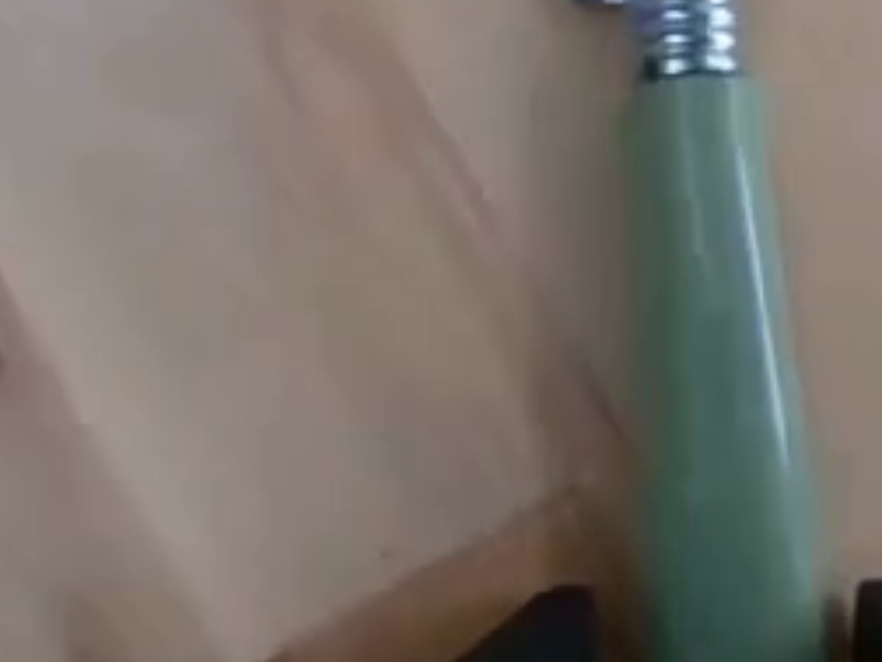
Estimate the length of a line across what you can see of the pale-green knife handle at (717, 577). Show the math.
Actual size ~ 1.7 cm
Edges: (645, 584), (823, 567)
Size in pixels = sqrt((823 - 645)**2 + (584 - 567)**2) = 179 px
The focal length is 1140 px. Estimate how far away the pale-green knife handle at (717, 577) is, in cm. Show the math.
Depth = focal length * actual size / size in pixels = 1140 * 1.7 / 179 = 10.8 cm
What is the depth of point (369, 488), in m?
0.109
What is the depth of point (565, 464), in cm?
11.0
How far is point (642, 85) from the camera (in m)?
0.108
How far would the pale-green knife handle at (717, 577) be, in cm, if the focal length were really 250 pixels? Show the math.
Depth = focal length * actual size / size in pixels = 250 * 1.7 / 179 = 2.4 cm
